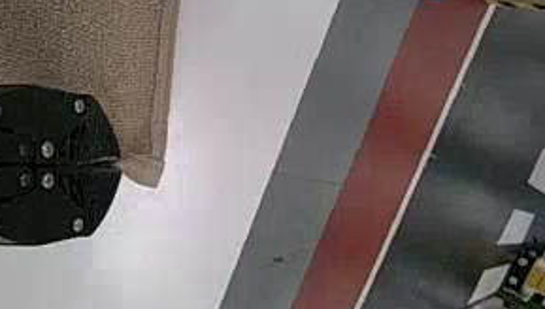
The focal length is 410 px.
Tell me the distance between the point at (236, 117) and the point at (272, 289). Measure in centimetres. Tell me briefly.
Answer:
Measured in 3D, the distance from the point at (236, 117) to the point at (272, 289) is 180.1 centimetres.
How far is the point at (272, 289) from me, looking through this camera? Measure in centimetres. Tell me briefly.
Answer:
The z-distance from the camera to the point at (272, 289) is 199.6 centimetres.
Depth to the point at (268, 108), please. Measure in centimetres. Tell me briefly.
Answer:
The camera is separated from the point at (268, 108) by 35.5 centimetres.
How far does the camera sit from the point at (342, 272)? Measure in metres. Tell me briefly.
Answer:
The range from the camera to the point at (342, 272) is 2.489 metres.
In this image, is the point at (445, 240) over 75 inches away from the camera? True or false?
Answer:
true
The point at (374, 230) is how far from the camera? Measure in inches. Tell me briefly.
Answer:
The point at (374, 230) is at a depth of 102.8 inches.
